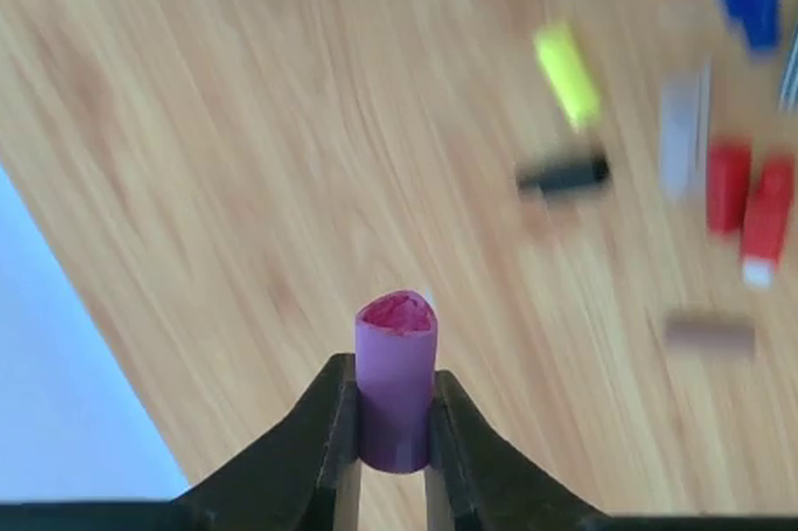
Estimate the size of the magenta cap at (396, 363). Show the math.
True span ≈ 3.1 cm
Endpoints: (396, 293), (396, 472)
Span in the image = 472 - 293 = 179 px
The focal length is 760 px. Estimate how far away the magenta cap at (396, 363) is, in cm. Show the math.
Depth = focal length × true span / span in the image = 760 × 3.1 / 179 = 13.2 cm
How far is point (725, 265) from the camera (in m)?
0.261
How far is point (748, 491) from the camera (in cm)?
30.8
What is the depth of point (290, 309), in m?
0.428
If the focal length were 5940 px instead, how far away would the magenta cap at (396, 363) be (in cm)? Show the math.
Depth = focal length × true span / span in the image = 5940 × 3.1 / 179 = 102.9 cm
